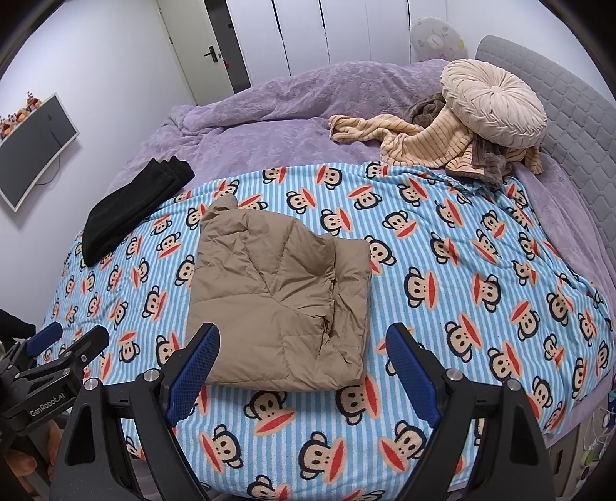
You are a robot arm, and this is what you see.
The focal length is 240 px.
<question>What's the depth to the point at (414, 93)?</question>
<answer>It's about 62.7 centimeters away.</answer>
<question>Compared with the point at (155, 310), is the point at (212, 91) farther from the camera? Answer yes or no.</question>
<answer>yes</answer>
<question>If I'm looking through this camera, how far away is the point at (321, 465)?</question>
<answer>It's 25.3 centimeters away.</answer>
